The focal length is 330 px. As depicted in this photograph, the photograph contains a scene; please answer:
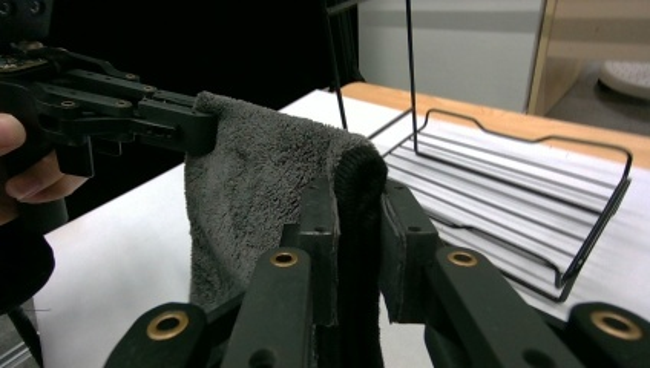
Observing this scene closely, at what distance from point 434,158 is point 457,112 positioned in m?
0.148

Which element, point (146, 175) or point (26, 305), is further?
point (146, 175)

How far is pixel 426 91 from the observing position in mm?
1688

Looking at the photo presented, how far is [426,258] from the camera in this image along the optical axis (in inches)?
2.97

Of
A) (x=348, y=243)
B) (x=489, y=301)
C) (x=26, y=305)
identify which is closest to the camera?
(x=489, y=301)

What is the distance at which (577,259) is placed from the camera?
220 millimetres

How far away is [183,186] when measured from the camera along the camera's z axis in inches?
18.19

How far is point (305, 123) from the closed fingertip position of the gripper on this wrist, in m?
0.044

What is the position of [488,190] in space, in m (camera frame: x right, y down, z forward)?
(0.166, 0.007, 0.337)

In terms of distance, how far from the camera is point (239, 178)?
0.169 metres

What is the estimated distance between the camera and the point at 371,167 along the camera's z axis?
95mm

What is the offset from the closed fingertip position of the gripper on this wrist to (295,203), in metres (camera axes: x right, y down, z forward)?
(-0.021, 0.001, 0.022)

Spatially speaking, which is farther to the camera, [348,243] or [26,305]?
[26,305]

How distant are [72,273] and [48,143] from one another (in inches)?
9.88

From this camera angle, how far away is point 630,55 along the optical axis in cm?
108.5

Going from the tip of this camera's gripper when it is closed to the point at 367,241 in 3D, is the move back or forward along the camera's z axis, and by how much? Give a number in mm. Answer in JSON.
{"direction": "back", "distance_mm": 20}

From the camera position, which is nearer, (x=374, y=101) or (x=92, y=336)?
(x=92, y=336)

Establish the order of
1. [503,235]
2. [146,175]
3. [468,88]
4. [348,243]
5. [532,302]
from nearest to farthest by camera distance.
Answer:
[348,243] < [532,302] < [503,235] < [146,175] < [468,88]

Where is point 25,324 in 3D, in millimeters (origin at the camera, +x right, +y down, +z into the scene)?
(-286, 135, 317)

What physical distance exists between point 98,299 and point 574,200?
0.464 meters

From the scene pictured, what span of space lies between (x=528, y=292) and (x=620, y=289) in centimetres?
6.0

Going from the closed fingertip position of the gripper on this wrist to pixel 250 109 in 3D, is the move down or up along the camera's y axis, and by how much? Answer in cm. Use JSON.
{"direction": "up", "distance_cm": 4.4}

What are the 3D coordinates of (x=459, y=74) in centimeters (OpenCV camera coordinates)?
(61.5, -49.9, 151.4)

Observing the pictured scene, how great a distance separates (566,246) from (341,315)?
0.867ft

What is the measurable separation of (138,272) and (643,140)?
22.61 inches

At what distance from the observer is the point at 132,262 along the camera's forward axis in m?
0.358

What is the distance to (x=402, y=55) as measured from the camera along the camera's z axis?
169.0 centimetres
